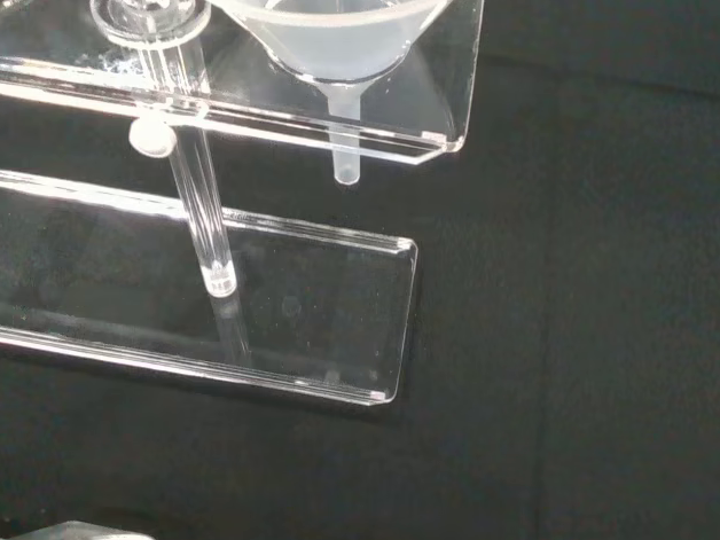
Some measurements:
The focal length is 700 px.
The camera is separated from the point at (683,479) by 337 mm.
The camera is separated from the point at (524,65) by 471 mm.
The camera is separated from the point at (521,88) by 460 mm.
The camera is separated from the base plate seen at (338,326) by 364 mm.
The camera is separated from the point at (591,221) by 410 mm.
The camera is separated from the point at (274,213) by 398 mm.
